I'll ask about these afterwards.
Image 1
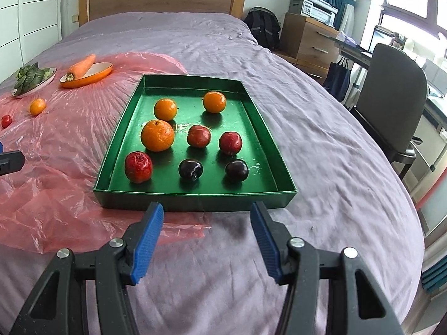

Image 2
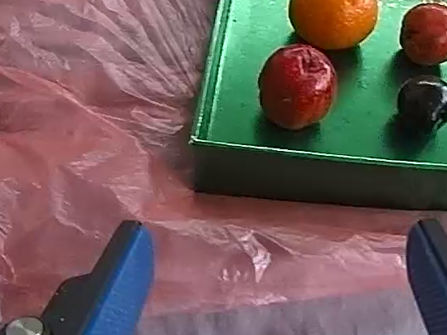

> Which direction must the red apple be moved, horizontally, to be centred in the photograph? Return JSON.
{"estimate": "left"}
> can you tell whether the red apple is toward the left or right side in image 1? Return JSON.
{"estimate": "left"}
